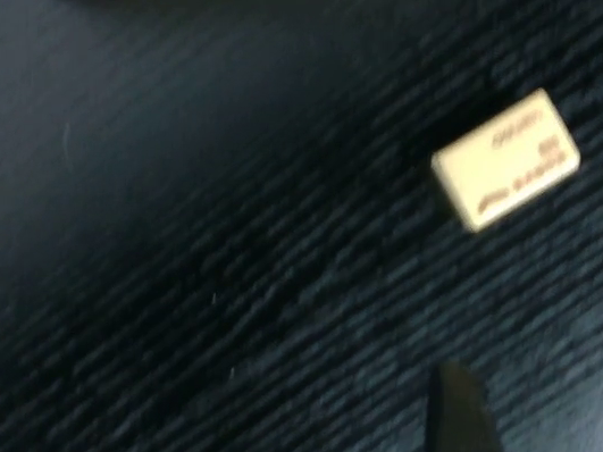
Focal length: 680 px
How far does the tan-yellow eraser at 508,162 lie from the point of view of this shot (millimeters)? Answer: 193mm
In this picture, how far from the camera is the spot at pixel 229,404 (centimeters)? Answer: 20.5cm
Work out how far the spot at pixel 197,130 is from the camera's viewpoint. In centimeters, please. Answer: 20.5cm
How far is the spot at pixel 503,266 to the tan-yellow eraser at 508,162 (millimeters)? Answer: 32mm
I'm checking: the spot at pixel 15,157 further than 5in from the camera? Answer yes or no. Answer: yes
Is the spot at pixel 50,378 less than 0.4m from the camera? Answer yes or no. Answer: yes
